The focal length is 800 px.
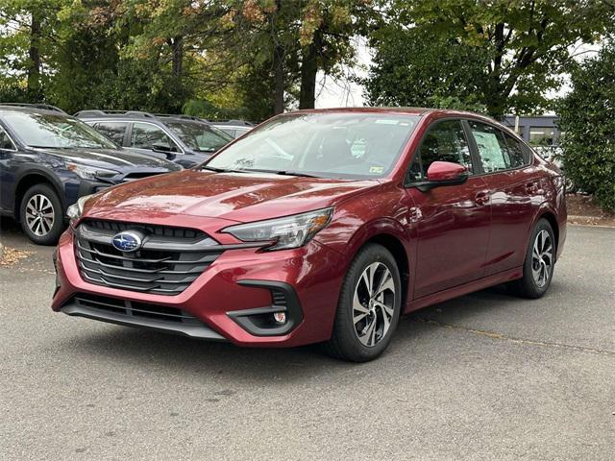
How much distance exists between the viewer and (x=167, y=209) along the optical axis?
4.69 metres

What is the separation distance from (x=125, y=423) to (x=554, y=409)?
2.25 m

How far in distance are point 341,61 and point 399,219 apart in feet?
63.8

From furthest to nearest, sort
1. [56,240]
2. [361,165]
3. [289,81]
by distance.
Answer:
[289,81], [56,240], [361,165]

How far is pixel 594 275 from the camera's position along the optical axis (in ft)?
28.7

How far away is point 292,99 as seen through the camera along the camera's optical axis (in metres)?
32.2

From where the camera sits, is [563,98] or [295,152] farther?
[563,98]

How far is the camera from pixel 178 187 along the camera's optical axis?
517 cm

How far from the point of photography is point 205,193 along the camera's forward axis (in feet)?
16.3

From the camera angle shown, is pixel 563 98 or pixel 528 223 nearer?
pixel 528 223

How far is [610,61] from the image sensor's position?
14.3m

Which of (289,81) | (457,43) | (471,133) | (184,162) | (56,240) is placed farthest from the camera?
(289,81)

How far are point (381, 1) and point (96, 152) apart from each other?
1272cm

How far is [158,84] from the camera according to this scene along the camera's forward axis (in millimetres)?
24422

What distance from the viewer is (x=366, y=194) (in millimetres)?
5051

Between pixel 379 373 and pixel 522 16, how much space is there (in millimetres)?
16753

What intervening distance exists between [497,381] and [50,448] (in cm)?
257

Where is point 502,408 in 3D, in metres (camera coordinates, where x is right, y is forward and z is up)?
(1.04, 4.29, -0.95)

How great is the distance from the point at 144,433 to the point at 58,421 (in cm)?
47

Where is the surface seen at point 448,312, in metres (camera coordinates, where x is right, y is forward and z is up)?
(1.17, 6.69, -0.68)

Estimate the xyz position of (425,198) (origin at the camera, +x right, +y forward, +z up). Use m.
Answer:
(0.81, 5.53, 0.22)

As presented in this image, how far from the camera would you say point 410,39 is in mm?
18031
